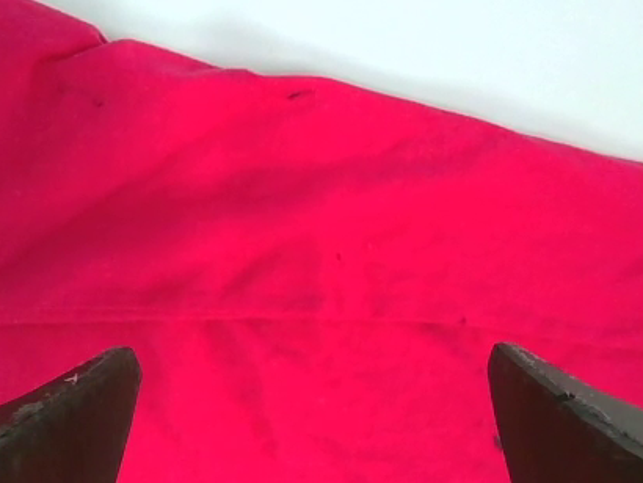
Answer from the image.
Prompt: The pink cloth seen at <312, 270> — depth?
Response: 263 millimetres

Prompt: Along the viewing direction, how far away is the surface at <74, 146>?
Response: 229 millimetres

Prompt: Report the depth value at the surface at <190, 435>.
Response: 246 millimetres

Prompt: Do you think the surface at <268, 143> or the surface at <527, 391> is closer to the camera?
Response: The surface at <527, 391>

